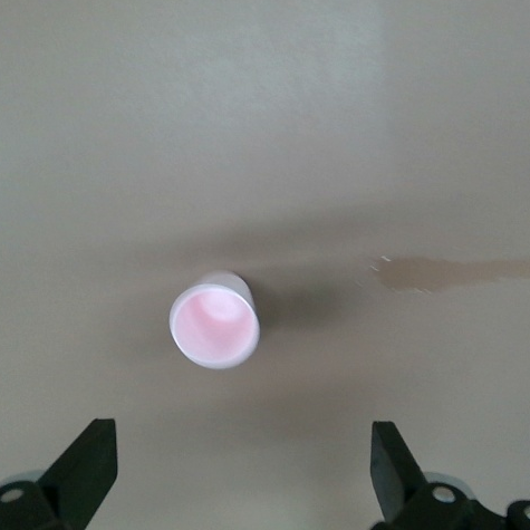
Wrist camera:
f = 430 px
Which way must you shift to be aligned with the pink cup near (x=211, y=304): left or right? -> left
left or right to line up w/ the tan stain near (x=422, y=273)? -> right
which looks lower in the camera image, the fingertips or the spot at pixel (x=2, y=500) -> the spot at pixel (x=2, y=500)
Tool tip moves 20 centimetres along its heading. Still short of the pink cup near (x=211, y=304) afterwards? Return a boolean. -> true
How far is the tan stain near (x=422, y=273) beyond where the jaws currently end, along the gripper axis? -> about 0.292 metres
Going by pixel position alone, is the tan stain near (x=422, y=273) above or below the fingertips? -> above
